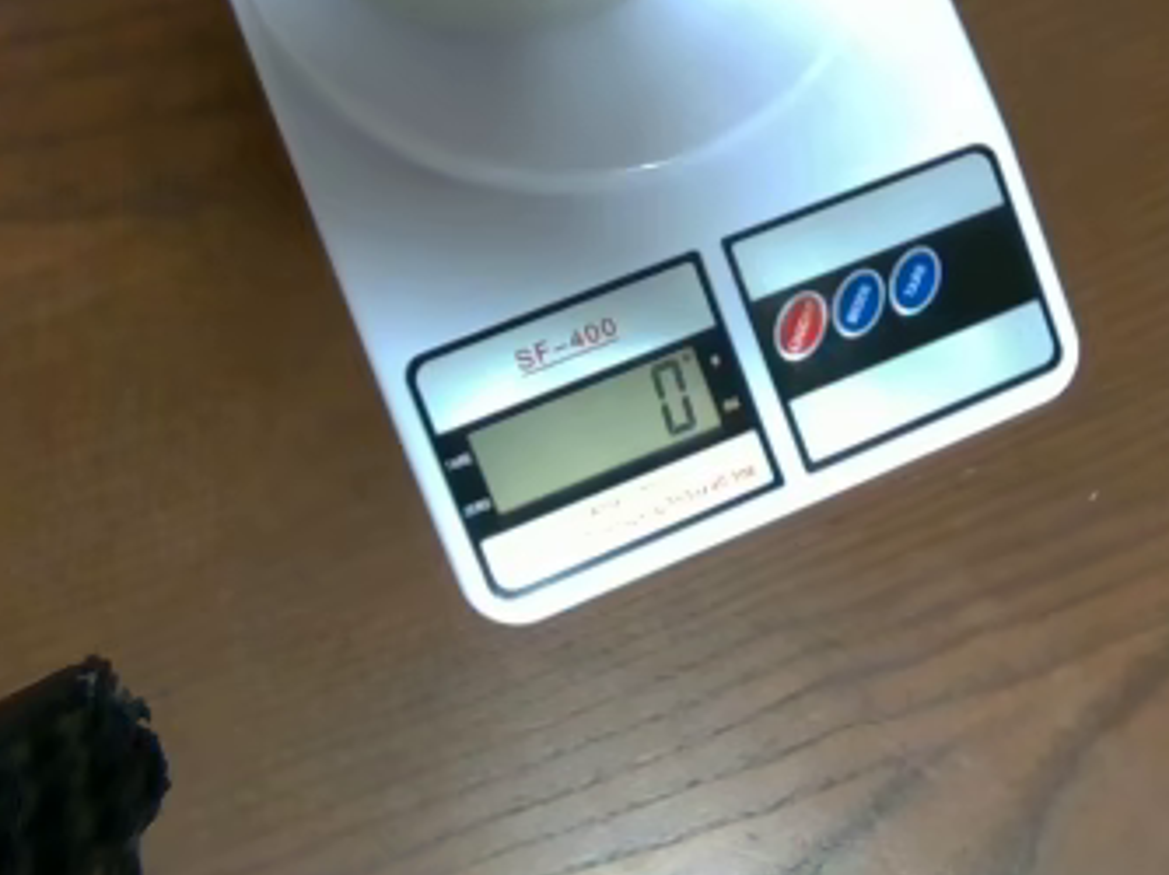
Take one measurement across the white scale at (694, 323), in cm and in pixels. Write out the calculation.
True size ≈ 15.1 cm
Edge pixels: (336, 274), (963, 32)
Size in pixels = √((963 − 336)² + (274 − 32)²) = 672 px
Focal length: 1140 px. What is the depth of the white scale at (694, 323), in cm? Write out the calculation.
Distance from the camera = focal length × true size / size in pixels = 1140 × 15.1 / 672 = 25.6 cm
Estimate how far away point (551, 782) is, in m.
0.254
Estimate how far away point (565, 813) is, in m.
0.254
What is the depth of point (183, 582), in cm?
24.8
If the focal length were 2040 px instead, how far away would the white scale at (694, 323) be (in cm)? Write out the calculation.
Distance from the camera = focal length × true size / size in pixels = 2040 × 15.1 / 672 = 45.8 cm
